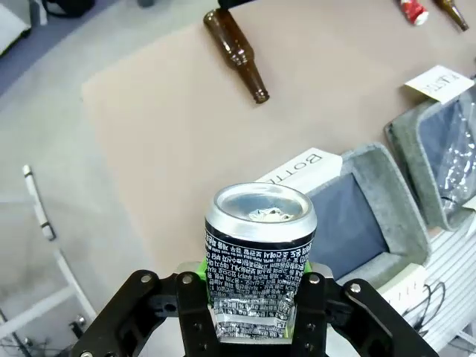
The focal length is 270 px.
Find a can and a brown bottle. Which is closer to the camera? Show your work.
Can: pixel (260, 224), depth ~ 9.7 cm
Brown bottle: pixel (236, 51), depth ~ 41.4 cm
Comparison: 9.7 < 41.4
Closer: can
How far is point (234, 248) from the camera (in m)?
0.10
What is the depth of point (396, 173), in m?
0.36
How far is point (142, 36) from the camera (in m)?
1.38
